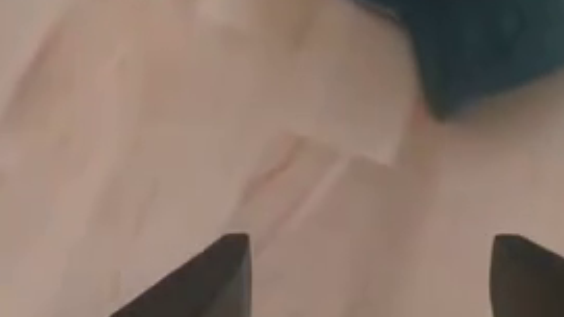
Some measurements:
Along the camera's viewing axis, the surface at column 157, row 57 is 0.254 meters out.
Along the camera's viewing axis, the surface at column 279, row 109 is 0.246 meters out.
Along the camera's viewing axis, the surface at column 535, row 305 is 0.087 meters out.
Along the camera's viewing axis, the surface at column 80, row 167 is 0.239 meters out.
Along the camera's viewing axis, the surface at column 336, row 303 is 0.221 meters out.
